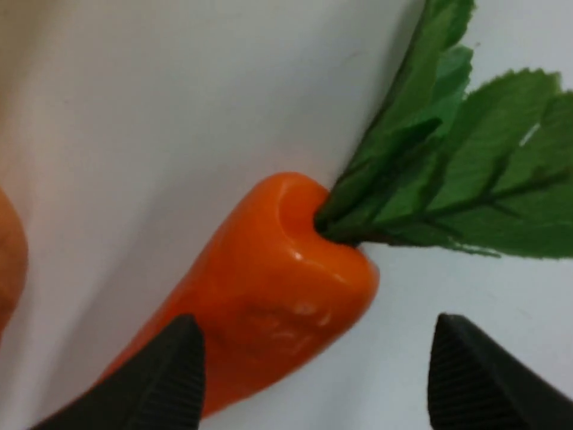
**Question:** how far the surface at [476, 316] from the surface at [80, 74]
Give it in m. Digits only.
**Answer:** 0.131

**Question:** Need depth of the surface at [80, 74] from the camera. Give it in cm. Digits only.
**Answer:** 14.4

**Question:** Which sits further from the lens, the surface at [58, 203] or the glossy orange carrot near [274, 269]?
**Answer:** surface at [58, 203]

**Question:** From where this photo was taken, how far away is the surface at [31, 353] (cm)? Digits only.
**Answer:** 17.3

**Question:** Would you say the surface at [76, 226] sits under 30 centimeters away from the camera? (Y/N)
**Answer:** Y

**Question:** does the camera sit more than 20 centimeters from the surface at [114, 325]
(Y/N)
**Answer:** N

